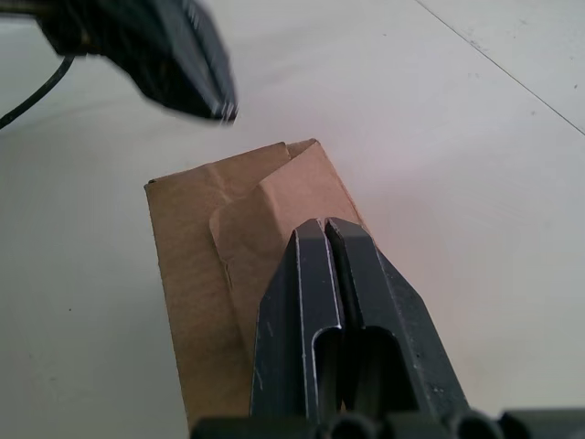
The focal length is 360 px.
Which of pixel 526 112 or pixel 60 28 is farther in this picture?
pixel 526 112

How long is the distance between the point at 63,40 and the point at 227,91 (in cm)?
7.6

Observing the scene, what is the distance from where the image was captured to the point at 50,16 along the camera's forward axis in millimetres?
123

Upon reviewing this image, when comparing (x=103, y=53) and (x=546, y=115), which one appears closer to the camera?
(x=103, y=53)

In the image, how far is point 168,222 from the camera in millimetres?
121

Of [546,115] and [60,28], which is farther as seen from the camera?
[546,115]

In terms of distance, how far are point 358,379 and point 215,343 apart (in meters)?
0.048

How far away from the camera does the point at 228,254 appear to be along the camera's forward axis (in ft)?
0.357

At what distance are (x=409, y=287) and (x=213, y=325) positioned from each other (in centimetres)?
5.7

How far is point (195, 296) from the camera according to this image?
0.105 meters

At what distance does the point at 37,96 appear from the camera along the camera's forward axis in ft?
0.826

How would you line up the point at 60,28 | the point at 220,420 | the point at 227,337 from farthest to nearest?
the point at 60,28 → the point at 227,337 → the point at 220,420

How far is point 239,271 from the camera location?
0.346ft

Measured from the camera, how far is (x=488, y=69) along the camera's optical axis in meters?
0.261

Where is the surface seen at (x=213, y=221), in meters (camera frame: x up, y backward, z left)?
(-0.001, -0.117, 0.026)

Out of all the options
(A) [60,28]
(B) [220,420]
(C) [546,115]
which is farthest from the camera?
(C) [546,115]

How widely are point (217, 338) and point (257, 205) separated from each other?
0.136 ft

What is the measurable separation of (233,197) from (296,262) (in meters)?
0.055

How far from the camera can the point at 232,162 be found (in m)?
0.133

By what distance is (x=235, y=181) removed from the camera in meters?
0.127

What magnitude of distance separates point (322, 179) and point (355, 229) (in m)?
0.033

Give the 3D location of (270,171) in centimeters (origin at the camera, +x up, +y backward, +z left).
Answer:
(1.6, -12.6, 0.8)

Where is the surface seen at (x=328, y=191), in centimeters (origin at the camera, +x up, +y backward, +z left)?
(0.9, -12.1, -1.2)
